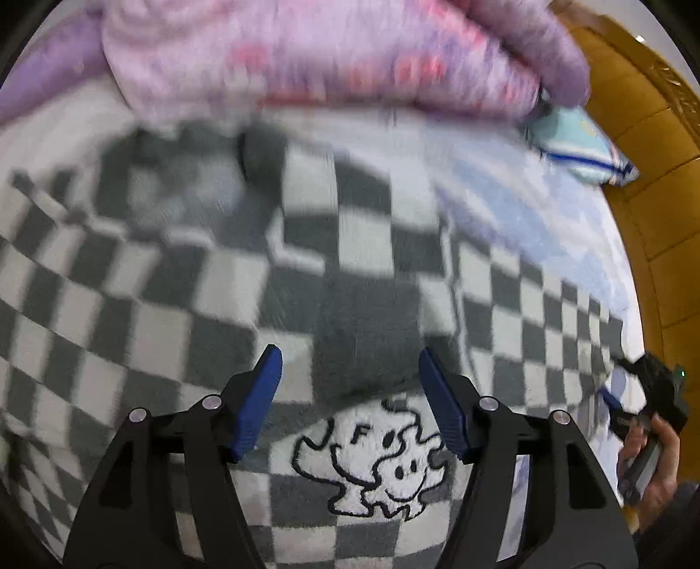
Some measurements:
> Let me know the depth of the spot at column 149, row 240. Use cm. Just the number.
15
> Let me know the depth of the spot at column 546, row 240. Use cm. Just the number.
28
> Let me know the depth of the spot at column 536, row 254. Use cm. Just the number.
26
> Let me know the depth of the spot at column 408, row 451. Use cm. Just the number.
15
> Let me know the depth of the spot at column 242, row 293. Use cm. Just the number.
16
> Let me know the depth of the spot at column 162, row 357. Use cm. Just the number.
13
